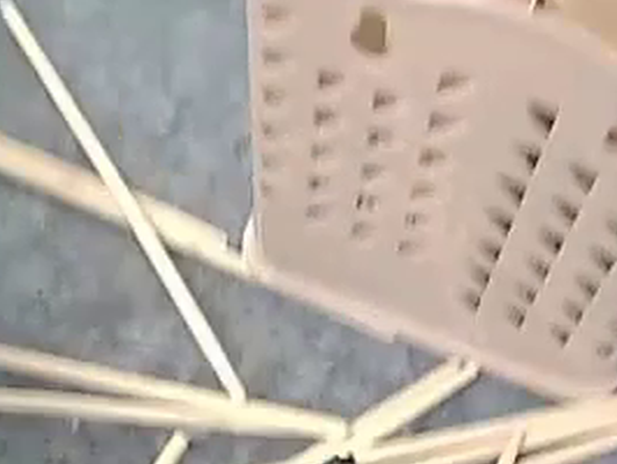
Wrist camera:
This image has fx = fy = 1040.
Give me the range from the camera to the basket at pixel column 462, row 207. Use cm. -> 29.8 cm
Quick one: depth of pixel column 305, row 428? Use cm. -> 35.3 cm
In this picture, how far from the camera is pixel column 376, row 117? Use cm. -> 28.2 cm
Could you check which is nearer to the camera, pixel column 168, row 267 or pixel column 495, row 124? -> Pixel column 495, row 124
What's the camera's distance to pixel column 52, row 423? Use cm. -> 35.7 cm
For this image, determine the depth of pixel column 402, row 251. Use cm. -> 33.5 cm
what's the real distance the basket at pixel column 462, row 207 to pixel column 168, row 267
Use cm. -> 13.1 cm
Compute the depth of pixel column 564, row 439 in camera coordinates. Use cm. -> 35.2 cm
